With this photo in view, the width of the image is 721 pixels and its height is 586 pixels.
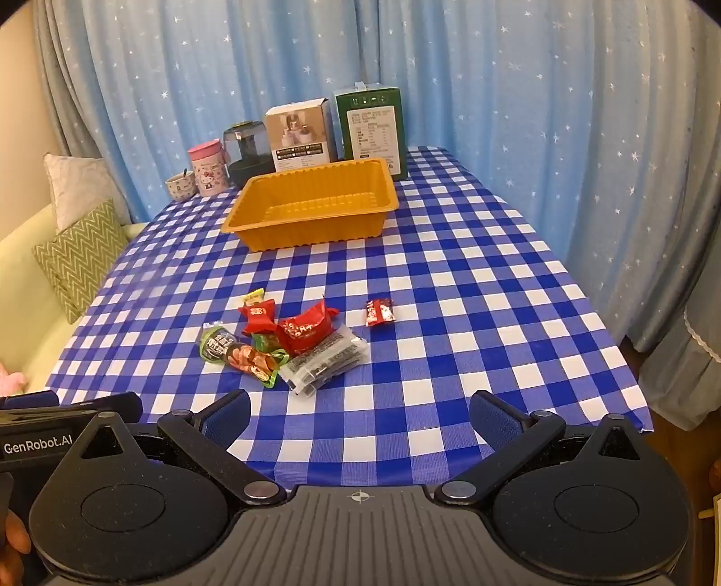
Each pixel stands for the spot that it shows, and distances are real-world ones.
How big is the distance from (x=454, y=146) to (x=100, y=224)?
1378 mm

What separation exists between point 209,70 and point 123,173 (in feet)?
2.298

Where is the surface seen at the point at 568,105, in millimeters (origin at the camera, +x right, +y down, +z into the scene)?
(615, -608, 709)

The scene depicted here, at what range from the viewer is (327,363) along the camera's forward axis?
12.66 inches

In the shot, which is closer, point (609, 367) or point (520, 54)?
point (609, 367)

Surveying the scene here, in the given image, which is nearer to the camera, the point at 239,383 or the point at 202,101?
the point at 239,383

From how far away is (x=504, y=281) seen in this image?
40.7 cm

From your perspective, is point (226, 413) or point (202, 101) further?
point (202, 101)

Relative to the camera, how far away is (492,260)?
17.49 inches

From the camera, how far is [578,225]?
38.23 inches

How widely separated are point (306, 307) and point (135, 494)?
375mm

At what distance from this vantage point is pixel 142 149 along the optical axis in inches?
43.19

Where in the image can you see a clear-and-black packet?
(325,363)

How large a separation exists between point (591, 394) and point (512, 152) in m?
0.844

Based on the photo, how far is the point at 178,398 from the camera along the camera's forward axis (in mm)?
330

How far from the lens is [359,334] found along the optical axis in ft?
1.222

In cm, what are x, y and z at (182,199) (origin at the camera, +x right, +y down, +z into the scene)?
(-49.8, -31.4, 81.2)

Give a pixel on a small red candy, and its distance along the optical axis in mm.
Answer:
(380, 312), 376 mm

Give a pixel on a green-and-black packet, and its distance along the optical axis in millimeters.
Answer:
[239, 354], 339 millimeters

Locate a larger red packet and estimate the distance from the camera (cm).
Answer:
(307, 331), 33.6 cm

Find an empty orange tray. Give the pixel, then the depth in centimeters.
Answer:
(316, 235), 50.9 centimeters

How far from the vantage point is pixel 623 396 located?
0.832 ft
